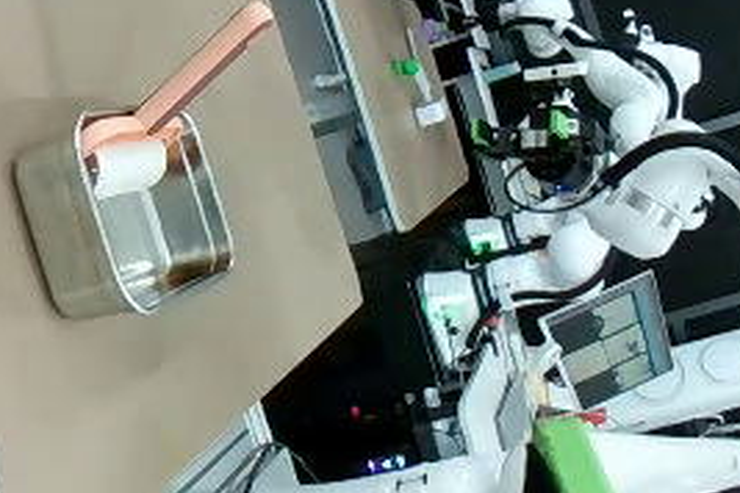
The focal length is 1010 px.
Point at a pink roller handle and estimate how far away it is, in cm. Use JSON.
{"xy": [239, 31], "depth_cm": 60.5}
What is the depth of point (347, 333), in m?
2.091
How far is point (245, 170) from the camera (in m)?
0.958
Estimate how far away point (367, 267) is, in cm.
207.3
